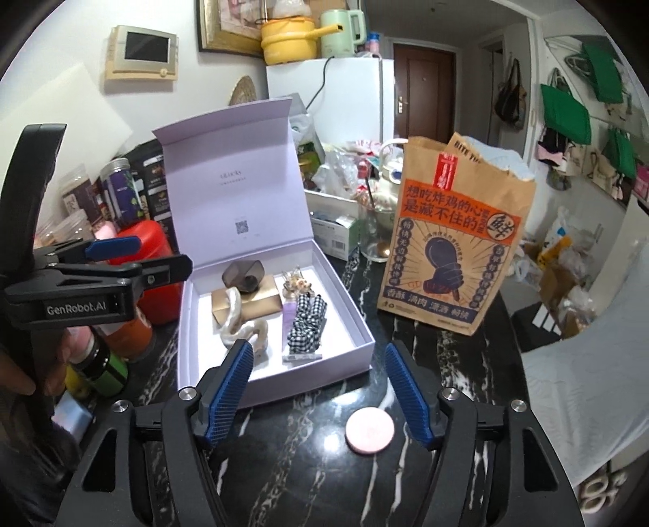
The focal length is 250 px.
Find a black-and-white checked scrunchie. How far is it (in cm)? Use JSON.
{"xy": [309, 315], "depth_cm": 31.0}
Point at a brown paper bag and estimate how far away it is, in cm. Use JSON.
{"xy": [463, 211], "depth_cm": 22.3}
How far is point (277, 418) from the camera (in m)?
0.247
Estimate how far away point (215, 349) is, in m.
0.316
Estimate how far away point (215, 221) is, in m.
0.364
